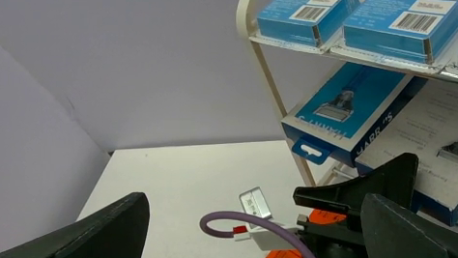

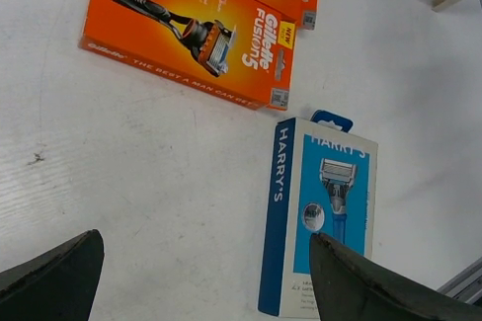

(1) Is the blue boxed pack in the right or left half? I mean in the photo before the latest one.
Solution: Right.
